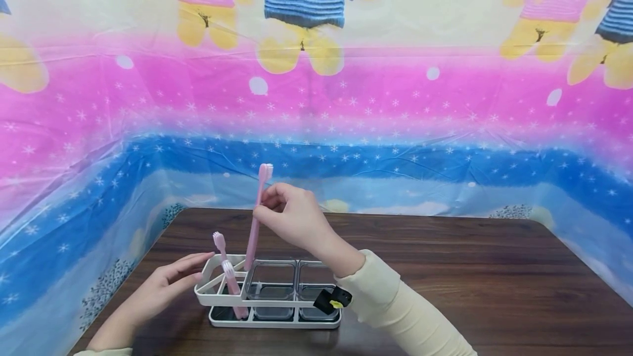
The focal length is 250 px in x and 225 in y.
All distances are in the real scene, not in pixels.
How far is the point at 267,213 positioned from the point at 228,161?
1.184ft

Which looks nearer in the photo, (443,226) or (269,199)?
(269,199)

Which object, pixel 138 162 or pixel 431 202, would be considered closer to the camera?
pixel 138 162

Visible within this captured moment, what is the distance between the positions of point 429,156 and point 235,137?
47.5 centimetres

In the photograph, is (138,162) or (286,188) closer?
(286,188)

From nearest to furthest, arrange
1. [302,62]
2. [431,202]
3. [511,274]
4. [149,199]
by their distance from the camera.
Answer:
[302,62] → [511,274] → [149,199] → [431,202]

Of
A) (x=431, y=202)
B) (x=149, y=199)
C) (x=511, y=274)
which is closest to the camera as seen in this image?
(x=511, y=274)

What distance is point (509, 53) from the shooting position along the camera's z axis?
50.0cm

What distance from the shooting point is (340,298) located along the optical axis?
294mm

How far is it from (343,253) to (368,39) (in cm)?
44.6

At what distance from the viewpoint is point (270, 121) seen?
554mm

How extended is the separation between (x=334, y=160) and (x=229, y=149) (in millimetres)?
253

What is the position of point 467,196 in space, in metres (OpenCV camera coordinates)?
(0.390, 0.049, 0.661)

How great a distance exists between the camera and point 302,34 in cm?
46.1

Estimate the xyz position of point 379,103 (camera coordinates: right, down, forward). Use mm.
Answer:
(129, -187, 547)

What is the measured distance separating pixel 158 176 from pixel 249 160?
0.785 feet

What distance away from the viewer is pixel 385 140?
1.934ft

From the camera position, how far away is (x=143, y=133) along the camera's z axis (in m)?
0.56

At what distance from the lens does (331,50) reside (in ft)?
1.58

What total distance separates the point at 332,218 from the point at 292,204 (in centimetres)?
37.3

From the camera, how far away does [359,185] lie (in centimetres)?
64.9

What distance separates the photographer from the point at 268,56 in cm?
47.5

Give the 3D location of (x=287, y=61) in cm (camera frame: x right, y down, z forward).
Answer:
(-6.5, -25.5, 48.1)
